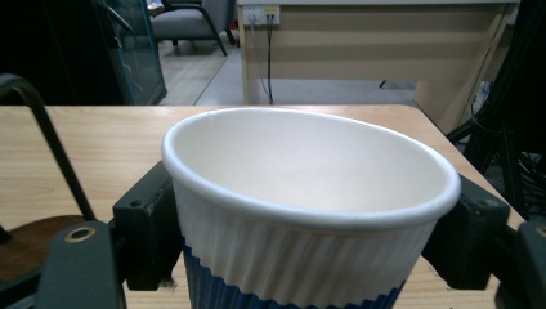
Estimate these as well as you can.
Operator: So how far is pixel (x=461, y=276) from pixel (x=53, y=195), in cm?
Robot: Around 30.3 cm.
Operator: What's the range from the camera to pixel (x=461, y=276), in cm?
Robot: Around 7.2 cm.
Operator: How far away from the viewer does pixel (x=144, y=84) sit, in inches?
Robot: Around 67.1 in.
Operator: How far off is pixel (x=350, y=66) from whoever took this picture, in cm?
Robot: Around 140.0 cm.
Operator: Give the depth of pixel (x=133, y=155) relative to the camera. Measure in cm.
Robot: Around 30.0 cm.
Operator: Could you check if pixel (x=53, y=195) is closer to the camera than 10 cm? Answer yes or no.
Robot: No.
